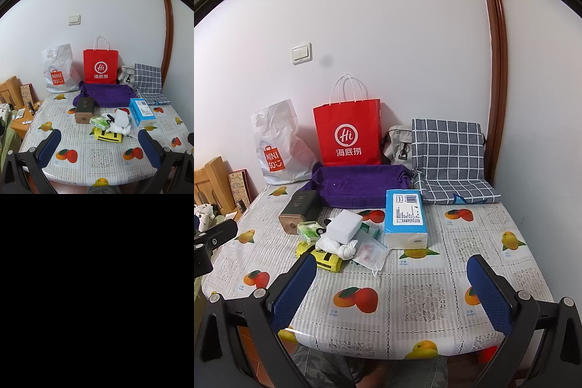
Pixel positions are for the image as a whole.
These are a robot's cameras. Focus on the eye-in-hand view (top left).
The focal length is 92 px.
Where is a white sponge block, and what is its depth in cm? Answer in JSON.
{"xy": [121, 120], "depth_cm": 33.5}
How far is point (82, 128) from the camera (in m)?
0.39
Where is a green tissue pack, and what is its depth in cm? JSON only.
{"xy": [99, 122], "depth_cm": 34.4}
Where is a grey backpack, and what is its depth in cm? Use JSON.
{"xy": [126, 75], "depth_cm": 63.8}
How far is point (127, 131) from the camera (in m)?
0.32
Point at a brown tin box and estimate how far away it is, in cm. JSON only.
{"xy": [85, 110], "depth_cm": 38.5}
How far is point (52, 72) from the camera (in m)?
0.49
